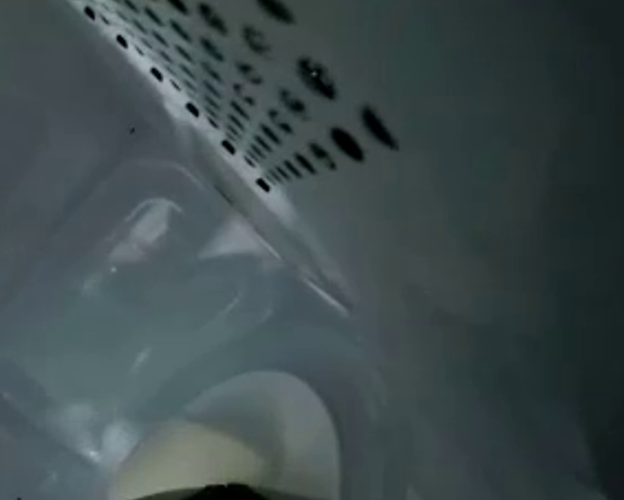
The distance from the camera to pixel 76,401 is 239 millimeters.
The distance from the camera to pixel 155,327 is 257 millimeters.
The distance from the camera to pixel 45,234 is 209 millimeters.
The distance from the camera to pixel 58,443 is 223 millimeters.
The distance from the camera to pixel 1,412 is 193 millimeters.
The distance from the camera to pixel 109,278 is 240 millimeters.
